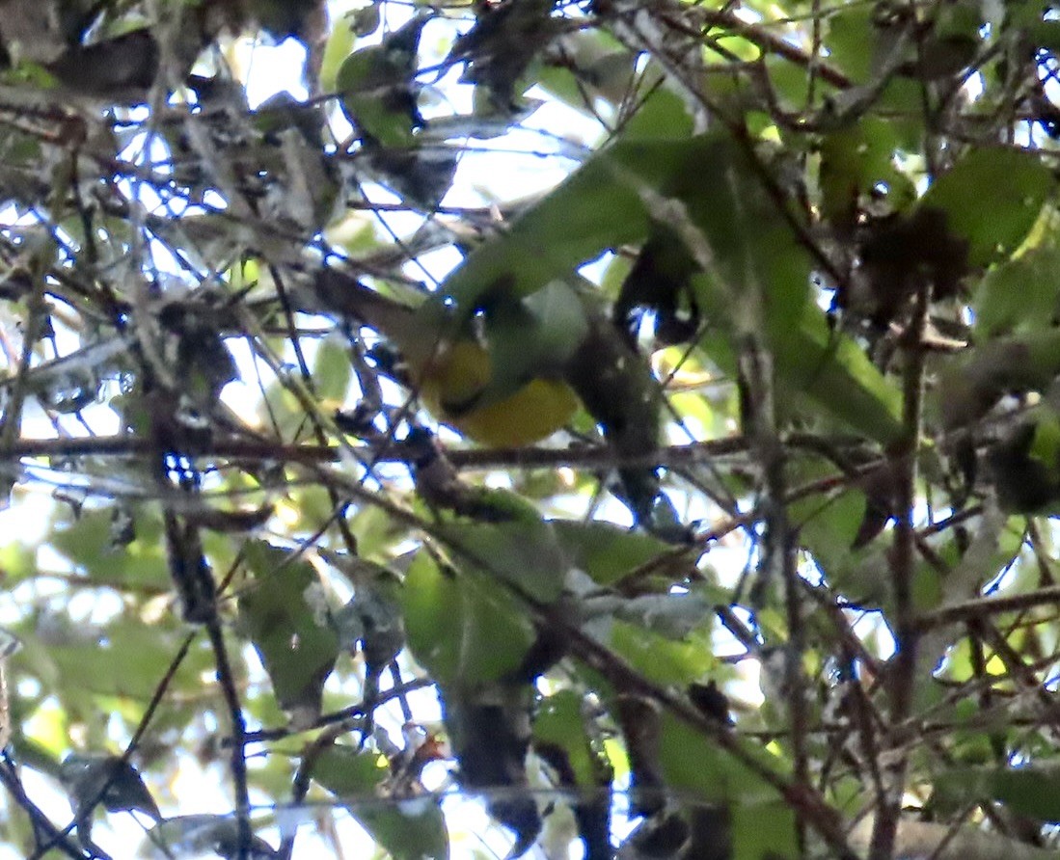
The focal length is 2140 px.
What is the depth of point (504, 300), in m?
0.66
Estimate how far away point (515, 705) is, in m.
0.72
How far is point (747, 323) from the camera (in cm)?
65.3
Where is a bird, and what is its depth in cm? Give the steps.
Pixel: (462, 366)
Opposite edges: (318, 278), (562, 426)
Size in the image = √((562 − 318)² + (426 − 278)²) = 285 px
True size ≈ 9.7 cm
Depth = focal length × true size / size in the image = 2140 × 9.7 / 285 = 72.8 cm
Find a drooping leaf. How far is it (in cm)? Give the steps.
Pixel: (289, 628)
Opposite edges: (266, 544), (311, 721)
Size in the image = √((311 − 266)² + (721 − 544)²) = 183 px
True size ≈ 6.9 cm
Depth = focal length × true size / size in the image = 2140 × 6.9 / 183 = 80.7 cm
